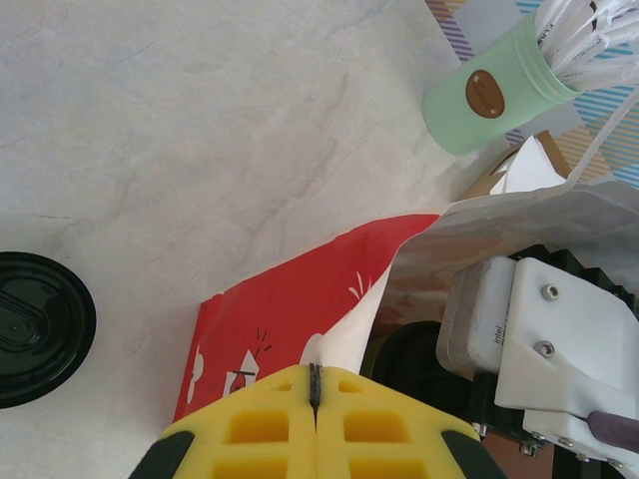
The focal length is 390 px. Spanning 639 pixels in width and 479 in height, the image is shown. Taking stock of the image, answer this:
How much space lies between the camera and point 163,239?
1.041 feet

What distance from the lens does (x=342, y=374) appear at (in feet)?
0.276

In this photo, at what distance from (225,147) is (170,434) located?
1.082ft

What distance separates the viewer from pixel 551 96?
413mm

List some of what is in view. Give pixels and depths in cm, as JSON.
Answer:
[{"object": "loose black lid", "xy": [40, 324], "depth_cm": 24.9}]

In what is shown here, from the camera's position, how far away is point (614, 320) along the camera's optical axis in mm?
129

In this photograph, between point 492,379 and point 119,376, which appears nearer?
point 492,379

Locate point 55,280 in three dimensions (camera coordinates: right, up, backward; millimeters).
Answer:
(-164, -25, -246)

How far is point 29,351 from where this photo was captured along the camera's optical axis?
0.803 feet

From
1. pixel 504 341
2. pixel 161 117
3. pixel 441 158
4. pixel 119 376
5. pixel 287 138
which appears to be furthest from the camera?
pixel 441 158

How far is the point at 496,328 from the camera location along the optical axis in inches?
4.94

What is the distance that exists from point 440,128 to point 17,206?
459 mm

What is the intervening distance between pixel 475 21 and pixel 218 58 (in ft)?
1.541

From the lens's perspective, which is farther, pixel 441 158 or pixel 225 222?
pixel 441 158

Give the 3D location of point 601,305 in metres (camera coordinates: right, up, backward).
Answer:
(0.096, -0.022, -0.130)

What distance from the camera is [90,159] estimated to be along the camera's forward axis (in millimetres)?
304

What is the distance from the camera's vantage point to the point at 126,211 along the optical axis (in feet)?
1.012

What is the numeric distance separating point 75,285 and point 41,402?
0.082 meters
